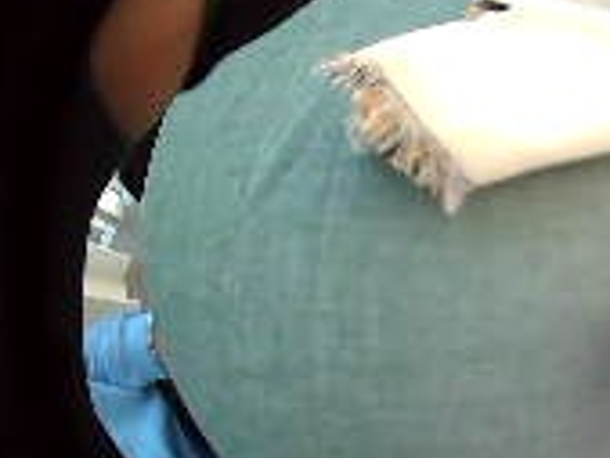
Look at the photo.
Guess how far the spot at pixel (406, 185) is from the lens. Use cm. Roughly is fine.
I'd estimate 16 cm.
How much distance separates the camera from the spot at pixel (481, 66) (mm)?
112 mm, roughly.
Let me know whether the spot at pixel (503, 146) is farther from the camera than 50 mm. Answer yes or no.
Yes.
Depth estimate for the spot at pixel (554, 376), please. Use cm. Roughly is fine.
Roughly 9 cm.
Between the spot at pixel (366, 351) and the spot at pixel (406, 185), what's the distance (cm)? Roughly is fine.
Looks like 9 cm.
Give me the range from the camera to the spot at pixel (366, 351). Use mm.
The depth is 141 mm.
